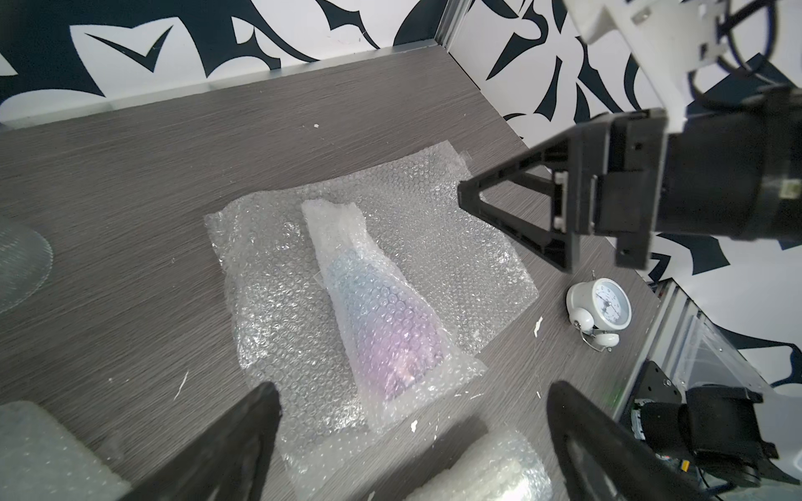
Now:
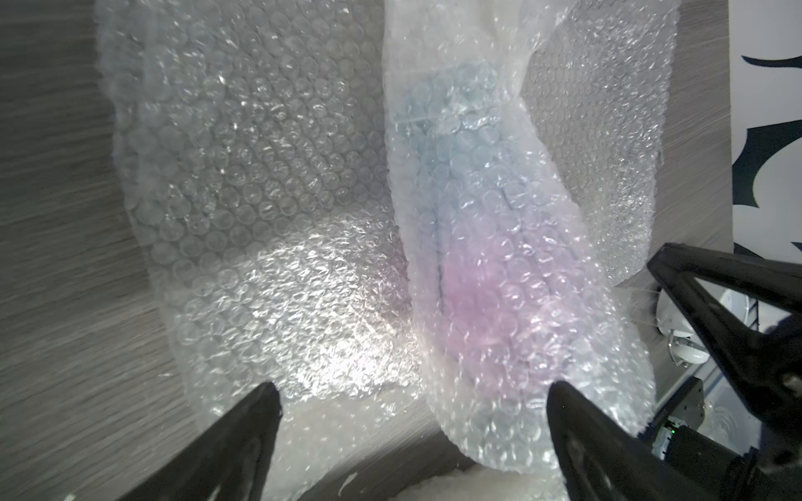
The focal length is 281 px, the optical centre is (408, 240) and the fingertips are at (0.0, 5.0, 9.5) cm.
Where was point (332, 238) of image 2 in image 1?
[324, 341]
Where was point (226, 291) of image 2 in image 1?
[278, 381]
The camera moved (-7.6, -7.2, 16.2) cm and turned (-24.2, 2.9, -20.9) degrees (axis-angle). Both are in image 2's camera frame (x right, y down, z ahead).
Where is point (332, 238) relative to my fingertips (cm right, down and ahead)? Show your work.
In image 1: (324, 341)
Lens distortion: small, but non-square pixels can throw off triangulation
Depth by eye ≈ 16.4 cm
Right of the camera = (x − centre x) × depth / focal length = (332 − 408) × 16.4 / 281 = -4.4 cm
Down from the camera = (y − centre y) × depth / focal length = (238 − 240) × 16.4 / 281 = -0.1 cm
Offset = (right, down, depth) − fingertips = (-4.4, -0.1, 16.4) − (0.0, 5.0, 9.5) = (-4.4, -5.1, 6.9) cm
Is that point where the fingertips would close? no
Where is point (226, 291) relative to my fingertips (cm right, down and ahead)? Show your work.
In image 1: (278, 381)
Lens distortion: small, but non-square pixels can throw off triangulation
Depth by eye ≈ 14.4 cm
Right of the camera ≈ -9.4 cm
Down from the camera ≈ 2.4 cm
Offset = (right, down, depth) − fingertips = (-9.4, 2.4, 14.4) − (0.0, 5.0, 9.5) = (-9.4, -2.6, 4.9) cm
Is that point where the fingertips would close? no
